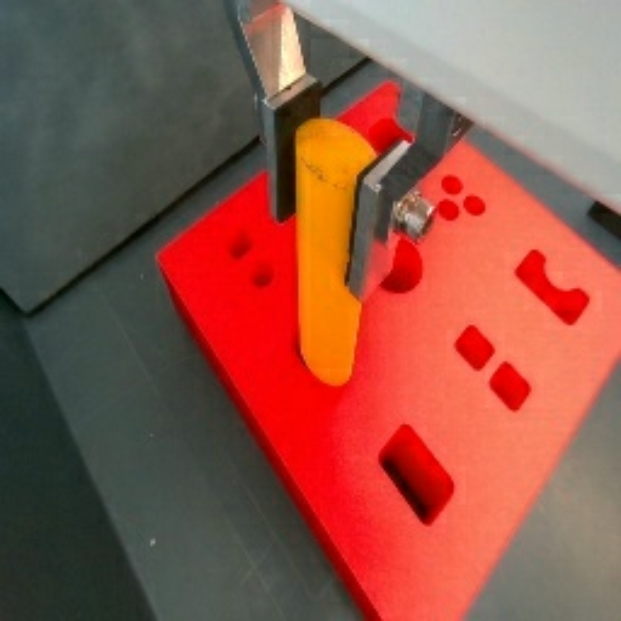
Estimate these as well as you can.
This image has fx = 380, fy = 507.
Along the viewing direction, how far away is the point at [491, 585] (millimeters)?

Its depth is about 221 mm.

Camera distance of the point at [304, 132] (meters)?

I'd estimate 0.136 m.

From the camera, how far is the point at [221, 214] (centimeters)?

Maybe 26.8 cm.

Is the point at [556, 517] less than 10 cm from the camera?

No.

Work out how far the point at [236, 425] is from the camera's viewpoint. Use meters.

It's 0.259 m away.

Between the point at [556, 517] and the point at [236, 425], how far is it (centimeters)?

roughly 21.0 cm

